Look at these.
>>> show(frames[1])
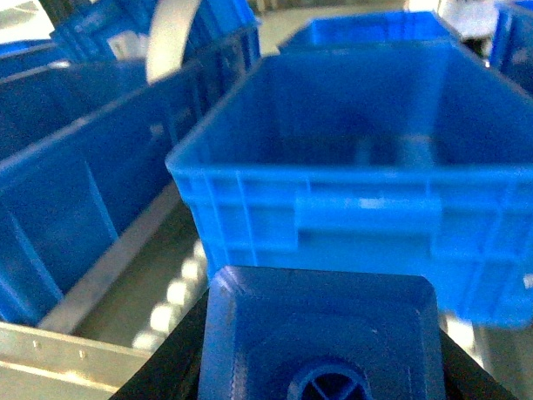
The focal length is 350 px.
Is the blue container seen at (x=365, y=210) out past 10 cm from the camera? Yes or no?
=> yes
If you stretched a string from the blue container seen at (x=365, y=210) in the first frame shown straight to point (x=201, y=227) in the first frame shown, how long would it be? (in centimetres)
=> 14.8
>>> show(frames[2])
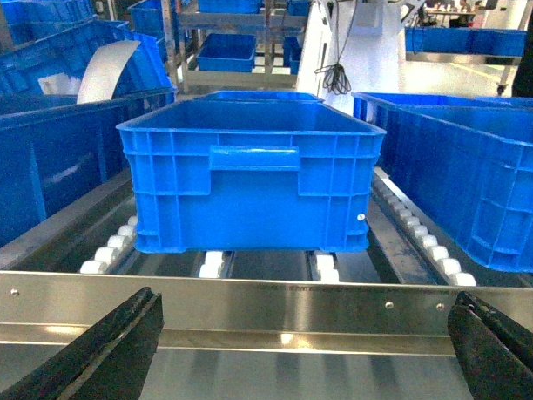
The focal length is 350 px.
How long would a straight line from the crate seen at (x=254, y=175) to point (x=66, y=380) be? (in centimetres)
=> 36.3
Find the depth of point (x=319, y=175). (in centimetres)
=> 42.7
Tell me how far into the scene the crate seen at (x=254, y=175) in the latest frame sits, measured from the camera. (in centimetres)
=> 42.4
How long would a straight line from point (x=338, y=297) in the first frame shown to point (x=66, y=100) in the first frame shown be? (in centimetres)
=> 86.1
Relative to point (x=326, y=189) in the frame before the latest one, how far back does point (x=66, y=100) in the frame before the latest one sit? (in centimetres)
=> 50.5
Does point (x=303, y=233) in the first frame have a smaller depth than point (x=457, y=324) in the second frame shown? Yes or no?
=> no
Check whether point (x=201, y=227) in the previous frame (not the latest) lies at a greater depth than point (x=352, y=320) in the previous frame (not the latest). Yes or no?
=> yes
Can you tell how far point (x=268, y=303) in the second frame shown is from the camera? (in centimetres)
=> 38.0
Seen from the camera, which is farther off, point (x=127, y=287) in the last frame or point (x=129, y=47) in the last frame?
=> point (x=129, y=47) in the last frame
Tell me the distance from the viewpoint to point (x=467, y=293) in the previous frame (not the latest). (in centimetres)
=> 30.0
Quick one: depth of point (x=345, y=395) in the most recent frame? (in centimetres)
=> 64.6
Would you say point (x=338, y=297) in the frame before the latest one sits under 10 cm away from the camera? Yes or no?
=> yes
